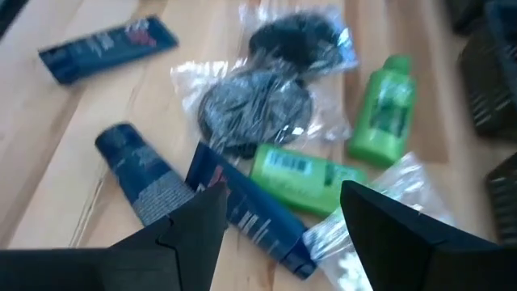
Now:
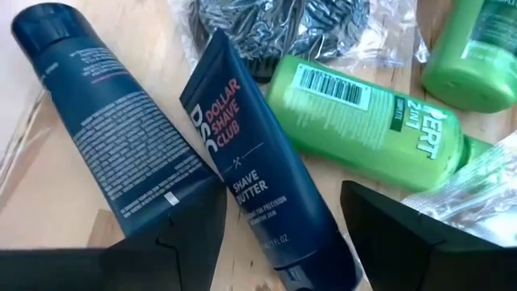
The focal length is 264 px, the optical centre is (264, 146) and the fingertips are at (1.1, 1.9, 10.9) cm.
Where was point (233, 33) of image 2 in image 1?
[227, 130]
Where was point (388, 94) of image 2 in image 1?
[322, 164]
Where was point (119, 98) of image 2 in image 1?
[159, 177]
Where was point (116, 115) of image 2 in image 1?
[158, 188]
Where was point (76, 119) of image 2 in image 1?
[134, 193]
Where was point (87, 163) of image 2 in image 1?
[142, 220]
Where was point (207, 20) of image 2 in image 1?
[210, 123]
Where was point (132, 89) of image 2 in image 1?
[166, 170]
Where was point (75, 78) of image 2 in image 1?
[134, 168]
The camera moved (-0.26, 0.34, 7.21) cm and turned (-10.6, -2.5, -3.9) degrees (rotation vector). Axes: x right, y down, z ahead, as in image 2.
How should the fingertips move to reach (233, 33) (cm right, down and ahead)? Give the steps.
Match in image 1: (227, 130)
Lens distortion: small
Without the rotation = (227, 130) rotated by (10.6, 2.5, 3.9) degrees = (241, 78)
Shift in y = 78 − 33 = 45 px
Pixels from centre = 78 − 146 = -68 px
Depth = (focal length × move down − pixels from centre × move ahead) ÷ shift = (264 × 0.34 − (-68) × 7.21) ÷ 45 = (89.76 − (-490.28)) ÷ 45 = 580.04 ÷ 45 = 12.9 cm
Right of the camera = (x − centre x) × depth ÷ focal length = (233 − 264) × 12.9 ÷ 264 = -1.5 cm
Down from the camera = (y − centre y) × depth ÷ focal length = (33 − 146) × 12.9 ÷ 264 = -5.5 cm
Offset = (right, down, depth) − fingertips = (-1.5, -5.5, 12.9) − (1.1, 1.9, 10.9) = (-2.6, -7.4, 2.0) cm
Between the fingers? no
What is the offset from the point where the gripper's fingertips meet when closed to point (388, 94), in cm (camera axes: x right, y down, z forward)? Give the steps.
Match in image 1: (322, 164)
Lens distortion: small
Without the rotation = (322, 164) rotated by (10.6, 2.5, 3.9) degrees = (335, 119)
Shift in x = 335 − 388 = -53 px
Pixels from centre = 335 − 264 = 71 px
Depth = (focal length × move right − pixels from centre × move ahead) ÷ shift = (264 × (-0.26) − 71 × 7.21) ÷ (-53) = (-68.64 − 511.91) ÷ (-53) = -580.55 ÷ (-53) = 11.0 cm
Right of the camera = (x − centre x) × depth ÷ focal length = (388 − 264) × 11.0 ÷ 264 = 5.2 cm
Down from the camera = (y − centre y) × depth ÷ focal length = (94 − 146) × 11.0 ÷ 264 = -2.2 cm
Offset = (right, down, depth) − fingertips = (5.2, -2.2, 11.0) − (1.1, 1.9, 10.9) = (4.1, -4.1, 0.1) cm
Between the fingers? no
